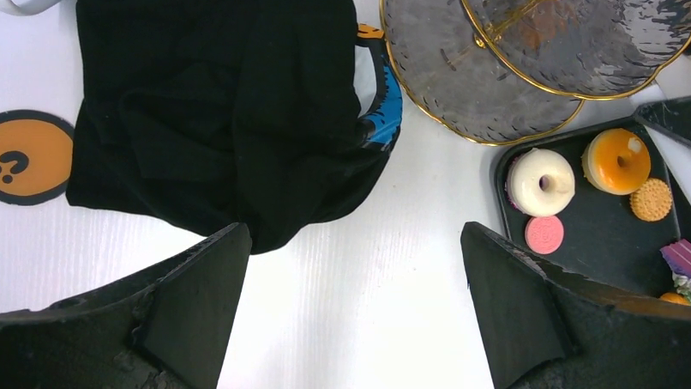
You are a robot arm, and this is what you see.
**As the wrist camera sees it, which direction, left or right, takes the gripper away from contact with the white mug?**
right

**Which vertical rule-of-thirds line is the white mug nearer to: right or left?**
left

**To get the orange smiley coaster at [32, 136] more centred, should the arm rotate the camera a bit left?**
yes

